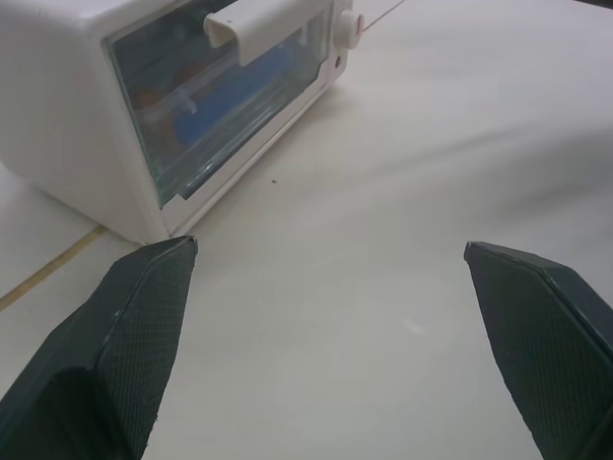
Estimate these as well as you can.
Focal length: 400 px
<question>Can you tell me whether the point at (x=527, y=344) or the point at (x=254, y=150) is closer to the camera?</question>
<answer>In the depth comparison of the point at (x=527, y=344) and the point at (x=254, y=150), the closer one is the point at (x=527, y=344).</answer>
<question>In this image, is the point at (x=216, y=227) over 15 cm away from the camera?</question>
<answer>yes</answer>
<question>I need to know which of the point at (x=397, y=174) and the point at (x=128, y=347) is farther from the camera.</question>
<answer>Ranking the point at (x=397, y=174) and the point at (x=128, y=347) by depth, the farther comes out as the point at (x=397, y=174).</answer>
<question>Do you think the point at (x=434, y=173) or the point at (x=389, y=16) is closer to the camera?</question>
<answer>The point at (x=434, y=173) and the point at (x=389, y=16) differ in depth, and the closer of them is the point at (x=434, y=173).</answer>
